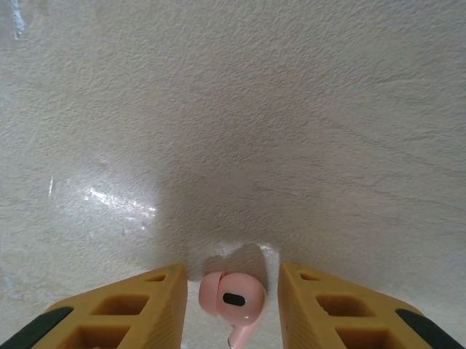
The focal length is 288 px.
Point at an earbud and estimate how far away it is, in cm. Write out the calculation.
Position in the image: (232, 296)
Edge pixels: (220, 315), (261, 284)
Apparent size = √((261 − 220)² + (315 − 284)²) = 51 px
True size ≈ 1.6 cm
Depth = focal length × true size ÷ apparent size = 288 × 1.6 ÷ 51 = 9.0 cm
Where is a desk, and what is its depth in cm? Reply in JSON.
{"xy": [233, 109], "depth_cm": 7.8}
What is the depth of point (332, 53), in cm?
7.0
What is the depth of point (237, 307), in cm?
8.9
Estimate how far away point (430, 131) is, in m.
0.07
